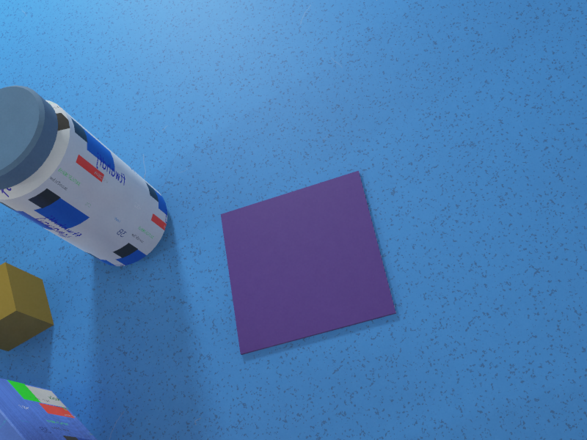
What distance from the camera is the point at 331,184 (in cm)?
42.0

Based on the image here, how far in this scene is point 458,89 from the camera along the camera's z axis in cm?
42.1

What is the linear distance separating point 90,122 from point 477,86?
0.300m

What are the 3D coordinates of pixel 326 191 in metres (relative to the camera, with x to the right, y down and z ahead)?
(0.022, -0.019, 0.419)

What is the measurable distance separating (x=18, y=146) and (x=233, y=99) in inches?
7.28

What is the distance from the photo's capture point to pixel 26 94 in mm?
341

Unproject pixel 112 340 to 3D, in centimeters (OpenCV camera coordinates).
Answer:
(-12.2, 8.1, 42.7)

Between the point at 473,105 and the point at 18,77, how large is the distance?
0.393 meters

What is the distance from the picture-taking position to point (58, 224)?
1.228 feet

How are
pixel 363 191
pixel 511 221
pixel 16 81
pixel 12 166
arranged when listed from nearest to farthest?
1. pixel 12 166
2. pixel 511 221
3. pixel 363 191
4. pixel 16 81

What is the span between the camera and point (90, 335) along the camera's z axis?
434 mm

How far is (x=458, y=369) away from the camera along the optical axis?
0.352 metres

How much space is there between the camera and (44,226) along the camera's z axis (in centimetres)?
38.2

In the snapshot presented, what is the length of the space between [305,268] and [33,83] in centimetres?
31.5

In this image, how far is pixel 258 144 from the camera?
45.3 cm

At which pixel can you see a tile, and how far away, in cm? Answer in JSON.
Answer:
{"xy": [304, 264], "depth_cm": 40.3}

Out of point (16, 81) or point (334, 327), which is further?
point (16, 81)

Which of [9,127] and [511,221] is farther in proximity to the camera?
[511,221]
